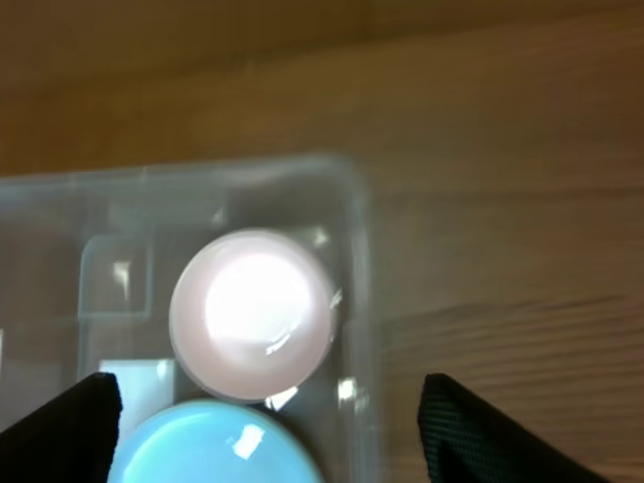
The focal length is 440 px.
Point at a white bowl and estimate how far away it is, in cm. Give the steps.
Position in the image: (252, 314)
Opposite edges: (191, 376), (312, 256)
Apparent size = √((312 − 191)² + (376 − 256)²) = 170 px
True size ≈ 12.4 cm
Distance = focal length × true size ÷ apparent size = 440 × 12.4 ÷ 170 = 32.1 cm
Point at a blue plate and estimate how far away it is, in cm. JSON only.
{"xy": [209, 442], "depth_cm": 35.2}
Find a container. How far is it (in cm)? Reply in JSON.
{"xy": [75, 246], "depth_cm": 41.4}
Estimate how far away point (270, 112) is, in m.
0.416
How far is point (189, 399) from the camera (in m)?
0.376
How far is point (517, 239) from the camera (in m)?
0.355
